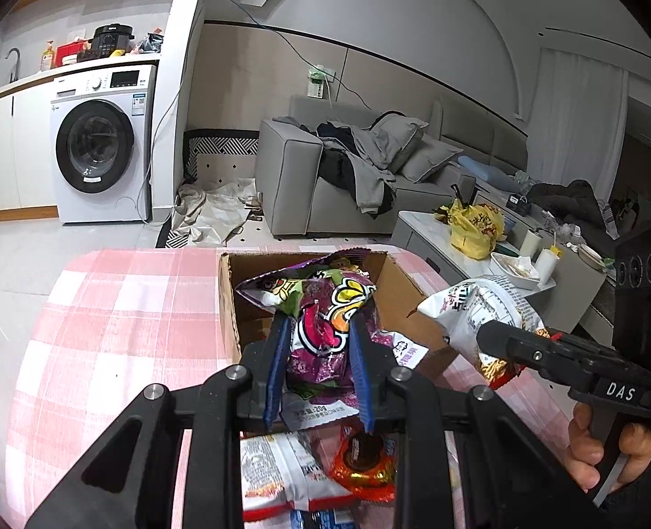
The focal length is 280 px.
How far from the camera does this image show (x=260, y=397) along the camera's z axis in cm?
7.0

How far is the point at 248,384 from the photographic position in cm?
7.3

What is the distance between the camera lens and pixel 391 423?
0.064 m

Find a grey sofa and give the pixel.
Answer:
[291, 180]

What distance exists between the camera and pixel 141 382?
0.274 metres

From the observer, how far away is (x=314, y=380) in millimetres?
111

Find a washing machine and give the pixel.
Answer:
(103,144)

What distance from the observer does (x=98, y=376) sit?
251mm

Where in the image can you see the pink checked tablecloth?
[116,326]

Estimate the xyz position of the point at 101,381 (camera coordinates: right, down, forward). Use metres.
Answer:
(-0.291, 0.157, 0.247)

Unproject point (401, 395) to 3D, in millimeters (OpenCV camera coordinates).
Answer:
(22, 38, 71)

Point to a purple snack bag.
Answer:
(327, 326)

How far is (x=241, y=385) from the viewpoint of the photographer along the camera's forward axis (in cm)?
7.1

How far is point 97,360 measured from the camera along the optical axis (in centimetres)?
26.9

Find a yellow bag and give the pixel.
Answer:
[473, 229]

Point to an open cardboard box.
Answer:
(230,309)
